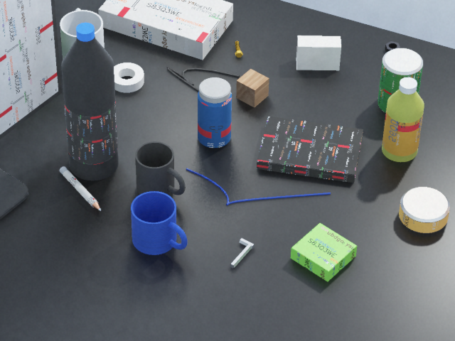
Operator: So how far is the mug at (156, 169) from the can at (424, 209)? (Unit: m) Digits only.
Robot: 0.5
Operator: Does the can at (424, 209) surpass 0.2 m in width?
Robot: No.
Operator: Estimate depth: the can at (424, 209). (Unit: m) Digits only.
Robot: 2.6
